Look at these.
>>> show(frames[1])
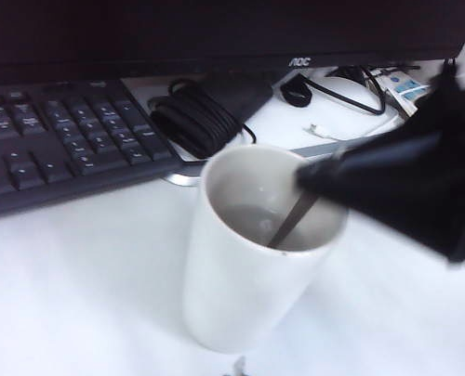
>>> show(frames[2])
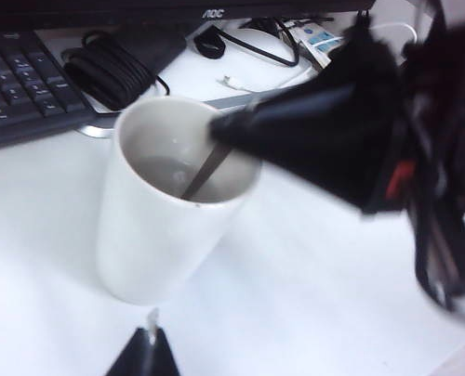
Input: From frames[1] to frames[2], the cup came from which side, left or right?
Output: Right
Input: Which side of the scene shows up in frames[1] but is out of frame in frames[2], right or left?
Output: Left
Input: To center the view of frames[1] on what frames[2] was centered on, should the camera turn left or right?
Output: Right
